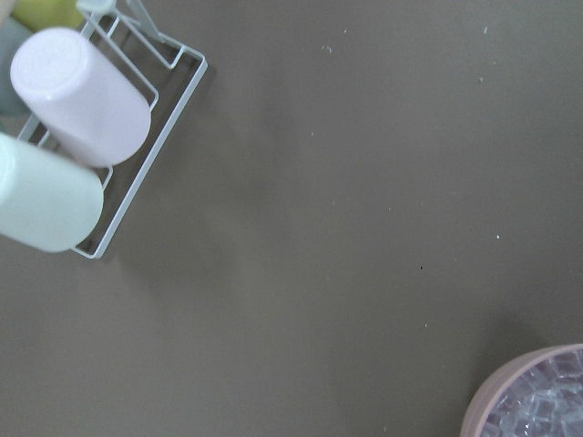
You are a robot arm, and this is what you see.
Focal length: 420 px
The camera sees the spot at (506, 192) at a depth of 42 cm.
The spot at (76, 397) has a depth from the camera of 40 cm.
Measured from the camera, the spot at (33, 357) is 41 cm away.
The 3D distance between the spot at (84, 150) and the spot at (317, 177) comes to 21 cm.
